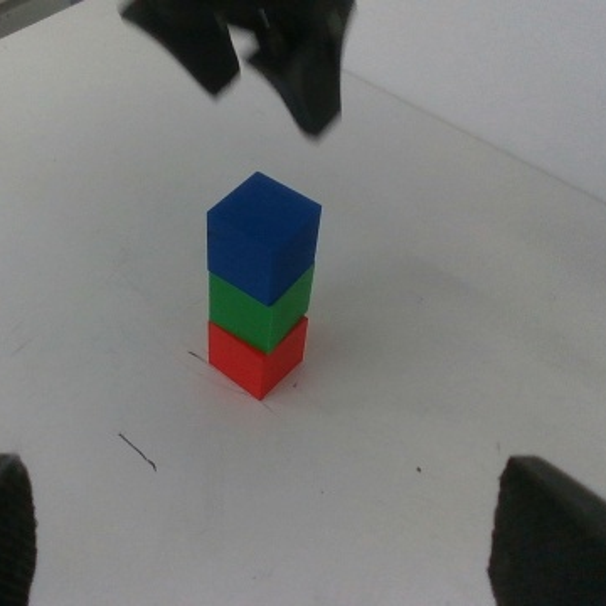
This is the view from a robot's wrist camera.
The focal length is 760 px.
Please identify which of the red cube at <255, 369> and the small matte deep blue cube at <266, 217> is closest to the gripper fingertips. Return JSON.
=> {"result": "small matte deep blue cube"}
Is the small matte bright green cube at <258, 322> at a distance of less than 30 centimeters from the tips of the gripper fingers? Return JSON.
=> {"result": false}
